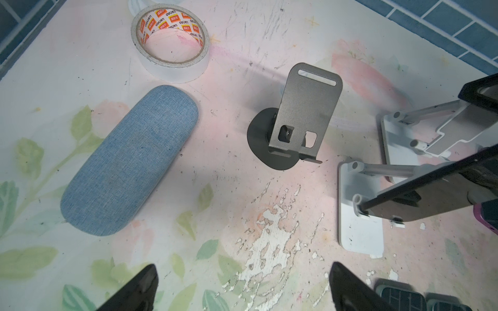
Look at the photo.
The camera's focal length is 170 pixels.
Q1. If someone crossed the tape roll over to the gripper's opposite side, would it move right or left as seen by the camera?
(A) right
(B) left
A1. A

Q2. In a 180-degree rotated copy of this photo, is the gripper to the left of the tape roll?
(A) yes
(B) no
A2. A

